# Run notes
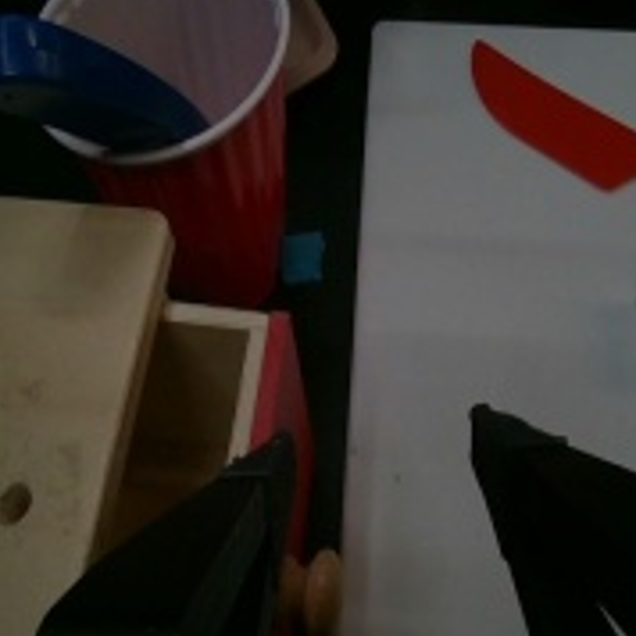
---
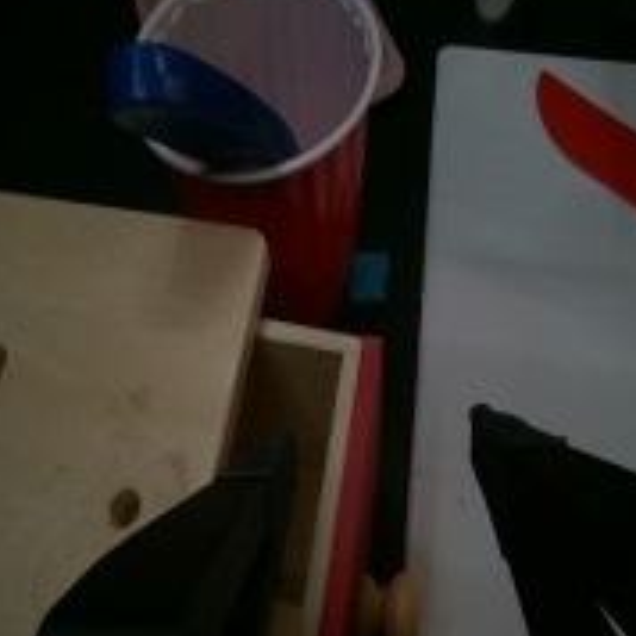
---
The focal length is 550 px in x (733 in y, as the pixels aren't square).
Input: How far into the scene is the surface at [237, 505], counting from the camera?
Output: Roughly 0.101 m from the viewpoint.
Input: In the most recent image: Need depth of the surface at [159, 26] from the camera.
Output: The camera is 0.213 m from the surface at [159, 26].
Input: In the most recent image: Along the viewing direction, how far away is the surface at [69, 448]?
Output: Depth: 0.145 m.
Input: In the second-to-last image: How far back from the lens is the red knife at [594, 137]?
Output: 0.275 m, roughly.
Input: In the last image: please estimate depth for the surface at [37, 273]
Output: Depth: 0.169 m.
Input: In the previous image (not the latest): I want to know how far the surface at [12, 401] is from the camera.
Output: It's 0.145 m away.
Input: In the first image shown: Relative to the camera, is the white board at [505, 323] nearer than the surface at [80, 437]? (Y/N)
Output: N
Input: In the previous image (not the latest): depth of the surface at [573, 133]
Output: Looks like 0.278 m.
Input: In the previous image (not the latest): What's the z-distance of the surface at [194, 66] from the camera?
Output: About 0.247 m.
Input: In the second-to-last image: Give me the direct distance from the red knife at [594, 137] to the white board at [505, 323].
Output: Around 0.099 m.
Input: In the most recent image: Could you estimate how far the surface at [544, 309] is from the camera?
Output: The camera is 0.250 m from the surface at [544, 309].
